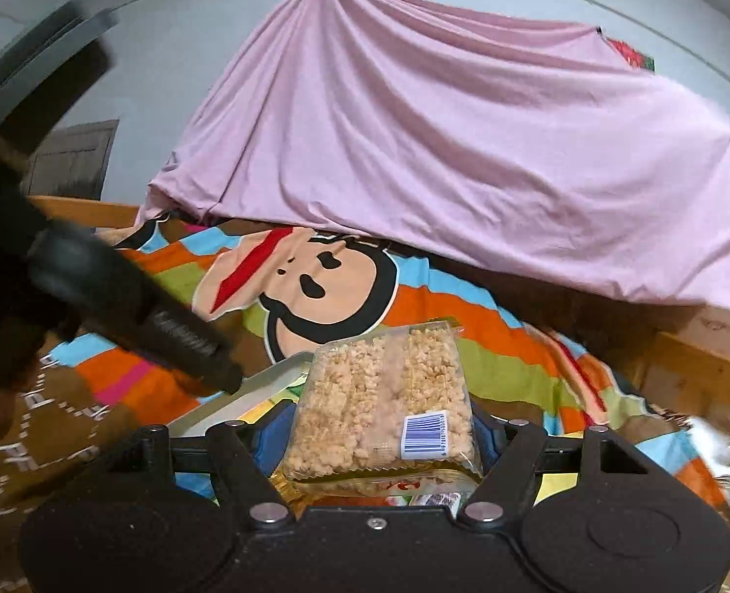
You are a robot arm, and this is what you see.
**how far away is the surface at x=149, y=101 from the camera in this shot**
42.8 in

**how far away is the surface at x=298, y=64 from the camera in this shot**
33.2 in

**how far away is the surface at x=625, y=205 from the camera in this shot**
18.4 in

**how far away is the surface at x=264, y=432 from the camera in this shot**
4.0 in

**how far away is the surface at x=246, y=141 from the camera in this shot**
32.6 in

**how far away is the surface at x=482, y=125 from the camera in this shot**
23.8 in

